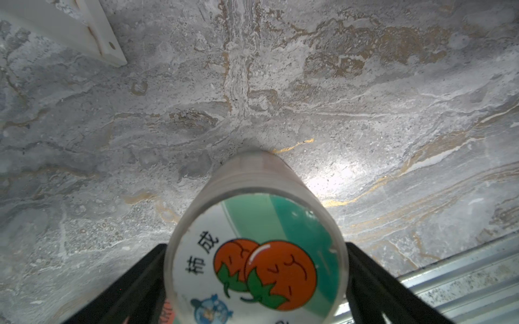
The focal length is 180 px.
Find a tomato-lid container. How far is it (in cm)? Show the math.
Position in the image: (256, 259)
Endpoints: (171, 237), (342, 237)
Apparent size = 342 - 171 = 171 px
Real size ~ 7.8 cm
Depth = focal length * real size / apparent size = 180 * 7.8 / 171 = 8.2 cm
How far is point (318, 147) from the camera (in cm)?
16.0
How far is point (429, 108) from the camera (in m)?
0.156
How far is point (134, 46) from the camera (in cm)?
14.8
